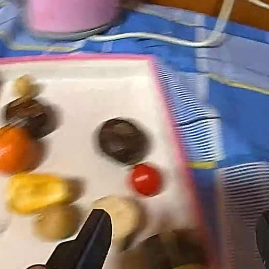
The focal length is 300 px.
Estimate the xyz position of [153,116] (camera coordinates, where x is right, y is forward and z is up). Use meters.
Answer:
(0.018, 0.291, 0.017)

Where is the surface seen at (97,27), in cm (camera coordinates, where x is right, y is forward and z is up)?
(-5.5, 39.3, 14.9)

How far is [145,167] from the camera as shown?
219mm

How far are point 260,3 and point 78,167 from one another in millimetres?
398

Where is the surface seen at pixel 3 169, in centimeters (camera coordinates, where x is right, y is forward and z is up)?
(-10.4, 21.5, -2.7)

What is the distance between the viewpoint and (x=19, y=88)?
28.8 centimetres

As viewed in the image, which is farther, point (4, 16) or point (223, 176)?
point (4, 16)

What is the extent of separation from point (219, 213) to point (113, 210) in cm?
9.1

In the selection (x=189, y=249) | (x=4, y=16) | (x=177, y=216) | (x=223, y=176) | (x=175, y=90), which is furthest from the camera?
(x=4, y=16)

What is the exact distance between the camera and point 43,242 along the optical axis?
195 mm

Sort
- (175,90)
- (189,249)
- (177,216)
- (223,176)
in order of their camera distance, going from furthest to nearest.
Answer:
(175,90) → (223,176) → (177,216) → (189,249)

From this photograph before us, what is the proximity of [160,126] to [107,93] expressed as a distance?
0.253 feet

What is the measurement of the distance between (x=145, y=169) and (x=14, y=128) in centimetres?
11.0

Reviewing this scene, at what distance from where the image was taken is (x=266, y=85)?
1.220 feet

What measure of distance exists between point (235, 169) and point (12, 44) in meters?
0.33

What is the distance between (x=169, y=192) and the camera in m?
0.23

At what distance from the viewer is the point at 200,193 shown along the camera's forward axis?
23.8 cm

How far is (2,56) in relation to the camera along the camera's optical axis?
0.35 meters

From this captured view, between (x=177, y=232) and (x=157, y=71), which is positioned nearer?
(x=177, y=232)

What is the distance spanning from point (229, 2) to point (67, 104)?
0.26 m

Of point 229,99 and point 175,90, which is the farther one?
point 229,99

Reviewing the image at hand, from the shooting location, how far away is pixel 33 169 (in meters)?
0.24

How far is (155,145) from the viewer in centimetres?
26.7
